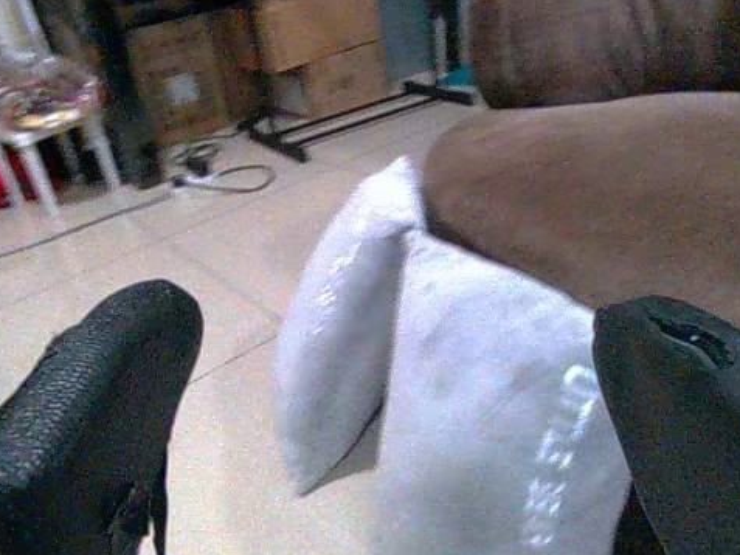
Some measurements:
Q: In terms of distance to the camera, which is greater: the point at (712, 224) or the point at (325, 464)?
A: the point at (325, 464)
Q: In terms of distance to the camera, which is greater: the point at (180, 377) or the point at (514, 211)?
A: the point at (514, 211)
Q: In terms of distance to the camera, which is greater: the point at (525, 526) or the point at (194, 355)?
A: the point at (525, 526)
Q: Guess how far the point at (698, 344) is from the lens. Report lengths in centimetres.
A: about 7.7 cm
